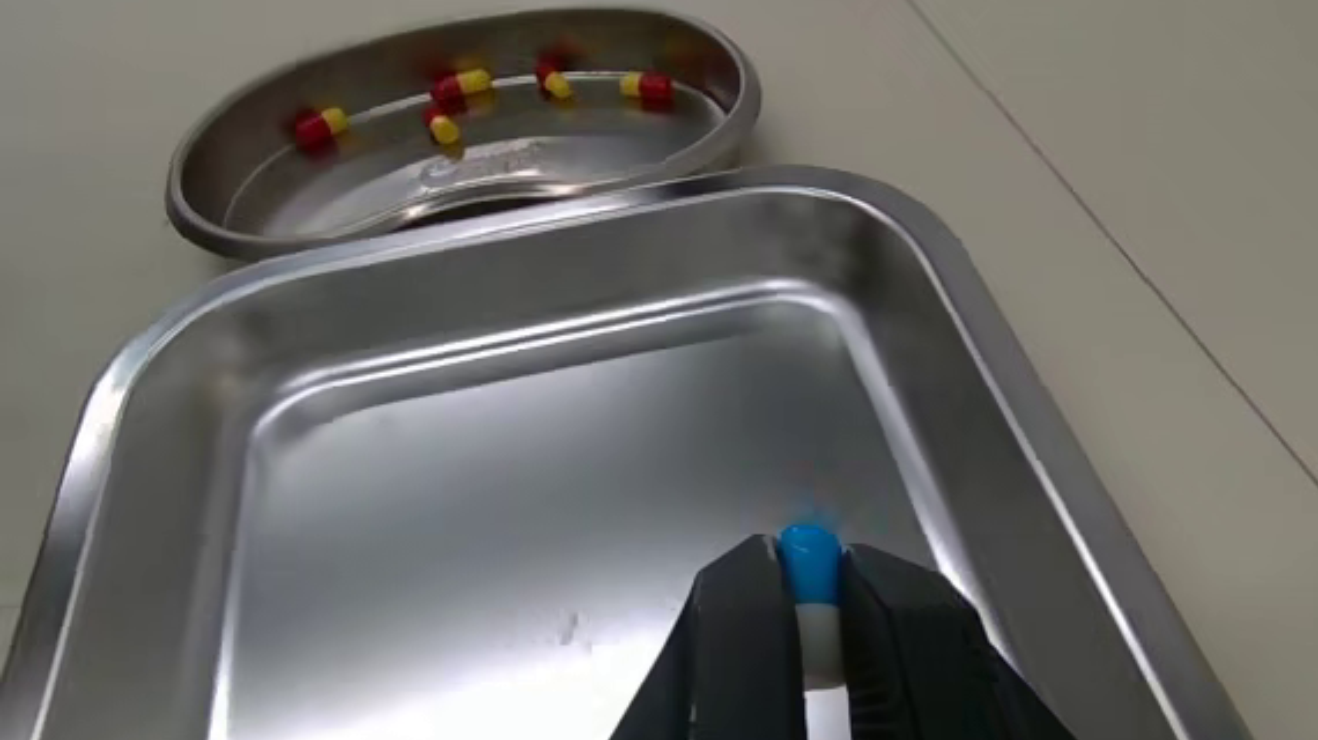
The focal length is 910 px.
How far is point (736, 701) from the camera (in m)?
0.07
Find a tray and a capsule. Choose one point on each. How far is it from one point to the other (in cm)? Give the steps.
Tray: pixel (248, 195), depth ≈ 29.0 cm
Capsule: pixel (315, 128), depth ≈ 29.9 cm
Offset in the image plane ≈ 3.1 cm
Depth offset = 29.9 − 29.0 = 0.9 cm
Straight-line distance = √(offset in the image plane² + depth offset²) = √(3.1² + 0.9²) = 3.2 cm
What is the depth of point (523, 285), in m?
0.24
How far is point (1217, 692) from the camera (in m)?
0.15
